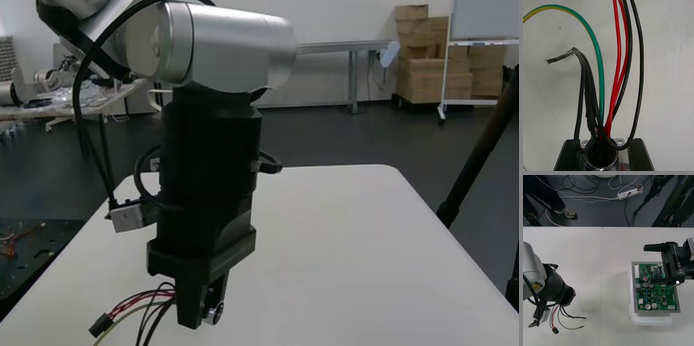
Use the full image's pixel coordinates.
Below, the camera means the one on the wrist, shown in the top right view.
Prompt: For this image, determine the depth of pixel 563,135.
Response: ~0.247 m

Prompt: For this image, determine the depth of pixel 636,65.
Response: ~0.195 m

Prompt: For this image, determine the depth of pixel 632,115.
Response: ~0.220 m

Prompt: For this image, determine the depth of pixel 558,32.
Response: ~0.195 m

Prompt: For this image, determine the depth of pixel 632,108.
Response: ~0.216 m

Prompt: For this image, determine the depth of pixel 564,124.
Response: ~0.241 m

